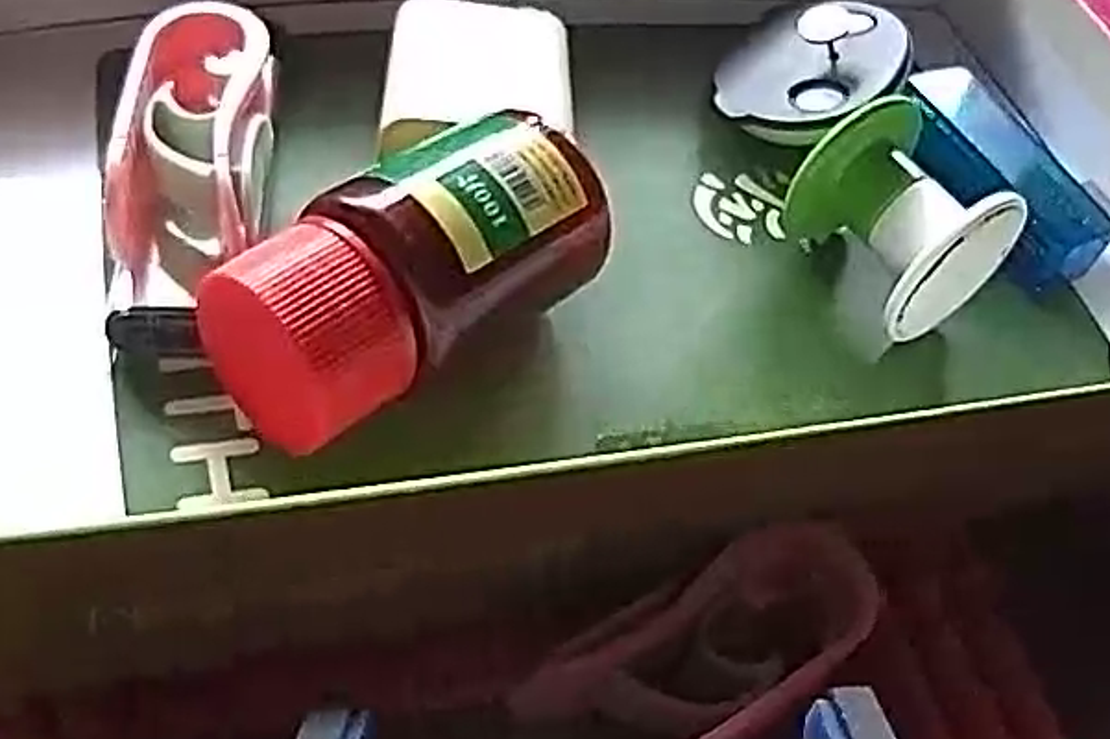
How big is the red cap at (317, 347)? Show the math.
Physical span ≈ 2.6 cm
Endpoints: (254, 246), (362, 418)
Span in the image = √((362 − 254)² + (418 − 246)²) = 203 px
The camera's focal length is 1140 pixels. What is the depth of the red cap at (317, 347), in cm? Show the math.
Depth = focal length × physical span ÷ span in the image = 1140 × 2.6 ÷ 203 = 14.6 cm
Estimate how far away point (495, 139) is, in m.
0.16
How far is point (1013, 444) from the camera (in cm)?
15.9
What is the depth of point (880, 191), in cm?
19.1
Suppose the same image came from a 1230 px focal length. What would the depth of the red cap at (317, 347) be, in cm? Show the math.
Depth = focal length × physical span ÷ span in the image = 1230 × 2.6 ÷ 203 = 15.8 cm
